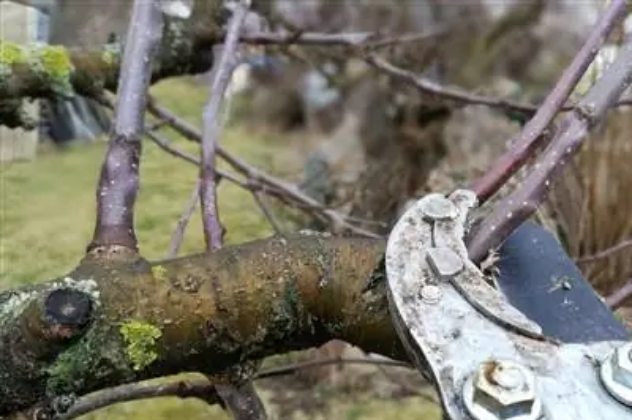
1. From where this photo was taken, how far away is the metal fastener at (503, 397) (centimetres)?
35.2 cm
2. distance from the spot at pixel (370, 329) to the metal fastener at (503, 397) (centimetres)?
6.3 cm
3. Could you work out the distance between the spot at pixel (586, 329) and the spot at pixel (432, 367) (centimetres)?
5.3 cm
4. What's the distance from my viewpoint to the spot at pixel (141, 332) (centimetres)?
38.6 cm
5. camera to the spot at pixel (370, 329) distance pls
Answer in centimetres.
40.5 cm
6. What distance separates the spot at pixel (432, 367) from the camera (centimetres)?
36.3 cm
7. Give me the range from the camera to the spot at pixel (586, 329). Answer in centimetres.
39.6 cm
